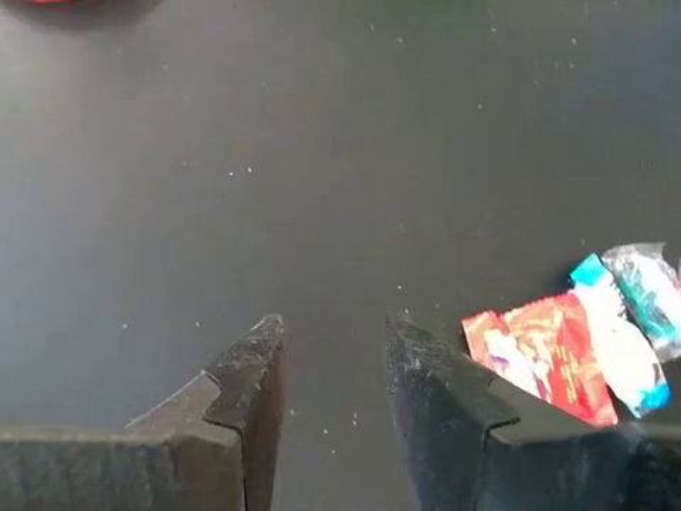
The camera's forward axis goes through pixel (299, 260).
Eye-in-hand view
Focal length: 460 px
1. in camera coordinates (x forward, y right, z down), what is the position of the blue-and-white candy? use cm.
26.5, 18.6, 4.6
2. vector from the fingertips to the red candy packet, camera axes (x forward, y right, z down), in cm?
15.7, 13.1, 3.6
